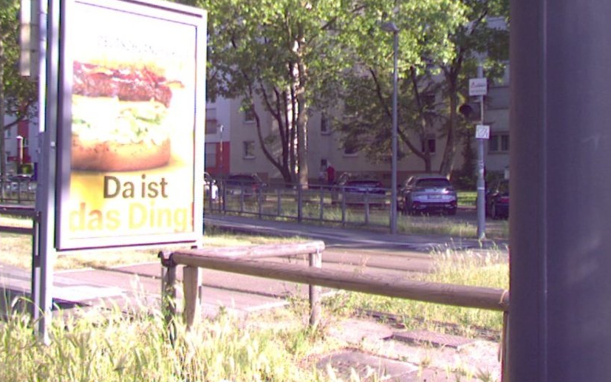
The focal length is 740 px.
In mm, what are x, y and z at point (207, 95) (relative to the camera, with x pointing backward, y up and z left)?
(-6363, 804, 856)

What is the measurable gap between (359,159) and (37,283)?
43.8 meters

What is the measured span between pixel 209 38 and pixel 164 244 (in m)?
1.73

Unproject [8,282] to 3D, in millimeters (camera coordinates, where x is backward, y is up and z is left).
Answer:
(-9102, -1089, 3662)

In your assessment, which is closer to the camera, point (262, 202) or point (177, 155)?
point (177, 155)

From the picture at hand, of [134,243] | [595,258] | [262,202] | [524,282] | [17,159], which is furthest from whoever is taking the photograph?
[17,159]

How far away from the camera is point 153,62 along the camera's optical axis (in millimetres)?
5882

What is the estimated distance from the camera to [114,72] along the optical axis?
5.62 m

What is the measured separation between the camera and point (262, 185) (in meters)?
19.4

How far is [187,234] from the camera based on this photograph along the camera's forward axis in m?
6.12

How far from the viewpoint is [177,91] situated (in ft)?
19.9

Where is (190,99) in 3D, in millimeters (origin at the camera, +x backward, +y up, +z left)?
(-6170, 751, 964)

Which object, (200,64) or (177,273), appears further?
(177,273)

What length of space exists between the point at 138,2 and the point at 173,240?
6.15ft

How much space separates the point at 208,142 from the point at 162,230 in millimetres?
946

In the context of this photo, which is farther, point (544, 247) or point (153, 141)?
point (544, 247)

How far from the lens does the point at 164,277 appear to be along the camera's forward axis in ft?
32.5

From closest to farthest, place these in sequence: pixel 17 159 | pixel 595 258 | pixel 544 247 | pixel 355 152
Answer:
pixel 595 258 → pixel 544 247 → pixel 355 152 → pixel 17 159

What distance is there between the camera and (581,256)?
1125 centimetres

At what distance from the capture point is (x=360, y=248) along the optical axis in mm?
14026

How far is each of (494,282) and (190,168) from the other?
4.26m

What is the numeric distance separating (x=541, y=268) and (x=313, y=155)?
4205cm

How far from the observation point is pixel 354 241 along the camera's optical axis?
50.8 ft
